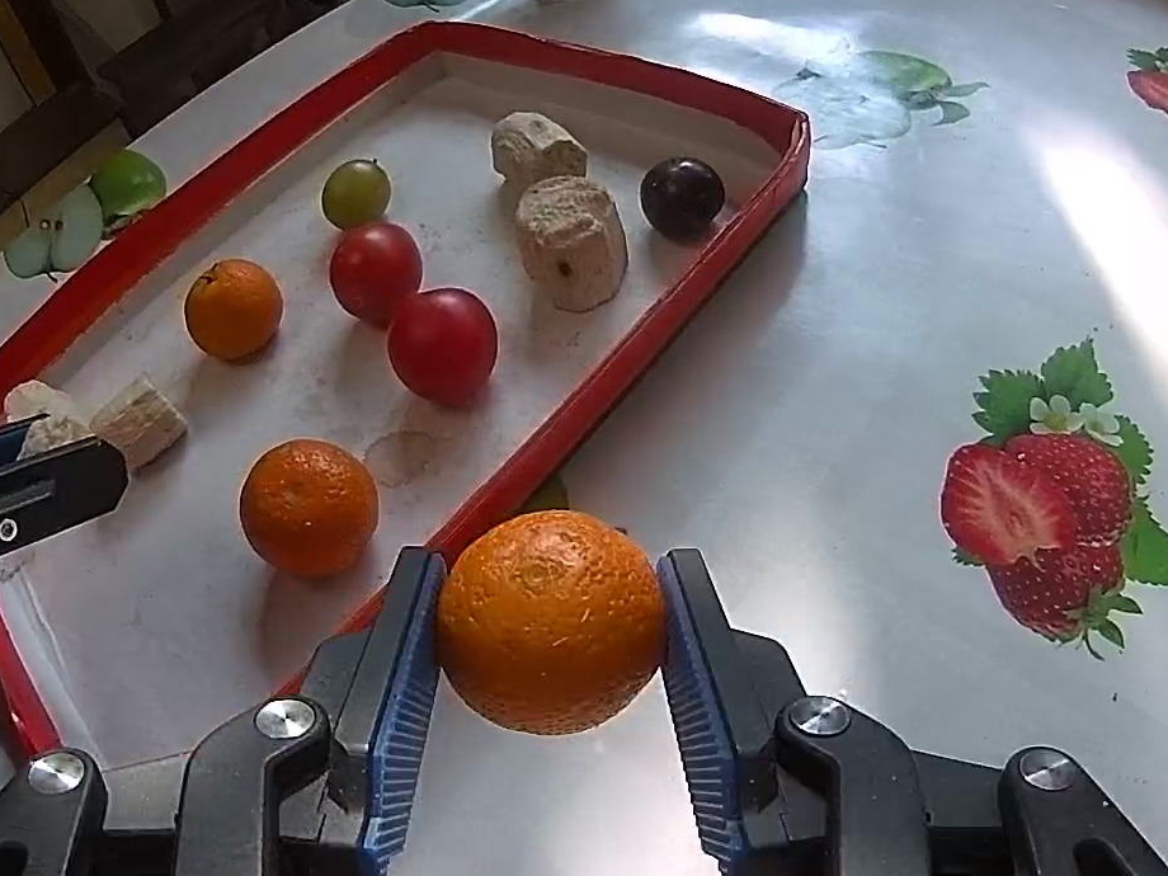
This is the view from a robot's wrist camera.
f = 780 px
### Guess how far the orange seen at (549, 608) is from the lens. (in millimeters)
Depth: 103 mm.

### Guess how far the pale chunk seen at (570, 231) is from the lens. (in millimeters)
Depth: 229 mm.

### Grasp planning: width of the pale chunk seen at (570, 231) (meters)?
Close to 0.032 m.

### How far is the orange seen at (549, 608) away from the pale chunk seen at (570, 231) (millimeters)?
My estimate is 146 mm.

